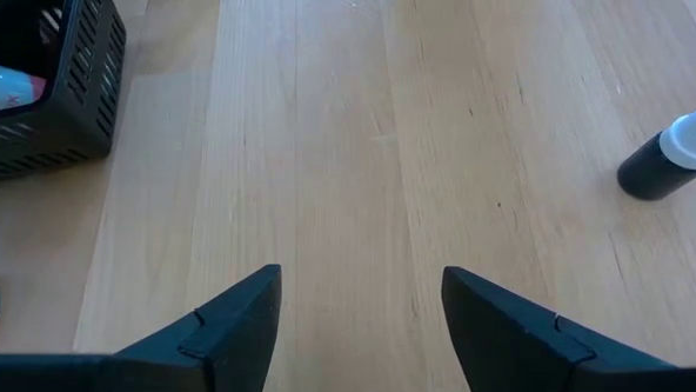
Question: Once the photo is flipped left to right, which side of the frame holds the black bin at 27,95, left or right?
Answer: Right.

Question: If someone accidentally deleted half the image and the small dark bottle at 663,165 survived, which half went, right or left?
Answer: Left.

